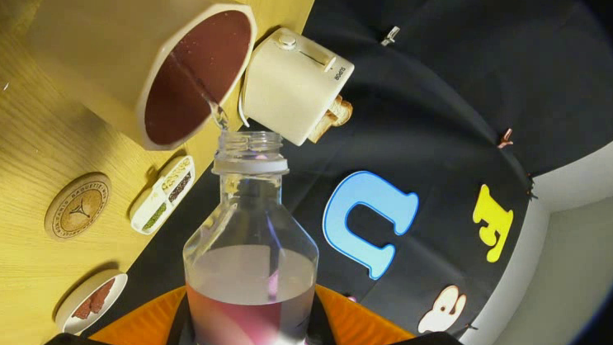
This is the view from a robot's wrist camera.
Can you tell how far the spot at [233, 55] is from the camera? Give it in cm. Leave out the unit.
13.5
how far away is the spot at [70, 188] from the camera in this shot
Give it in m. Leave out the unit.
0.160
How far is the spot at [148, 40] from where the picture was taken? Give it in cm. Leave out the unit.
6.8
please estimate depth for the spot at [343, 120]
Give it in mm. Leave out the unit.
559
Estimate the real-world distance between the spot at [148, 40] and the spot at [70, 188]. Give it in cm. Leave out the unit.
18.3
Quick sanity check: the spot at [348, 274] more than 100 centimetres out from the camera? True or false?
False
